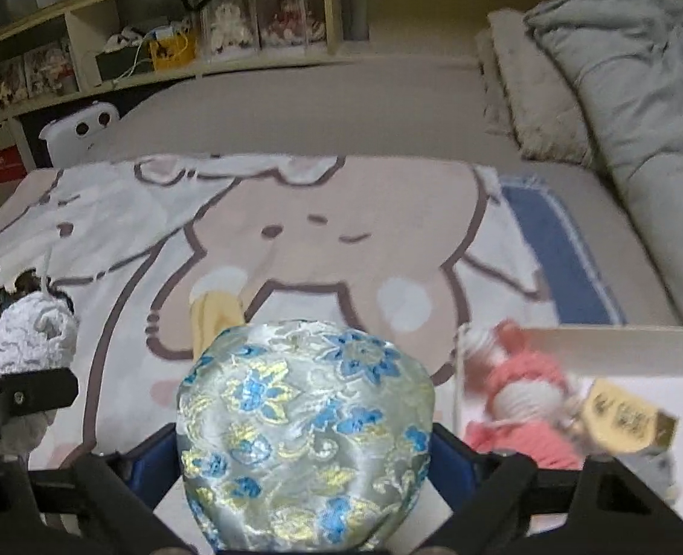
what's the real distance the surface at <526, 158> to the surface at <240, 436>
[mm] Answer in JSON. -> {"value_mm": 667}
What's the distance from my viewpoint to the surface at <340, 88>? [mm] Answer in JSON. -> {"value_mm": 851}
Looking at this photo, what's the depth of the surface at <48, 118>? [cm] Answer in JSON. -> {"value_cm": 111.0}
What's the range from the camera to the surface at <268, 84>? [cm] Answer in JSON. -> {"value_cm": 89.5}
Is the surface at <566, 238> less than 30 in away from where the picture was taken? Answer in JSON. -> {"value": true}
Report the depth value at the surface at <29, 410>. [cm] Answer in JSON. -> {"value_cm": 14.1}
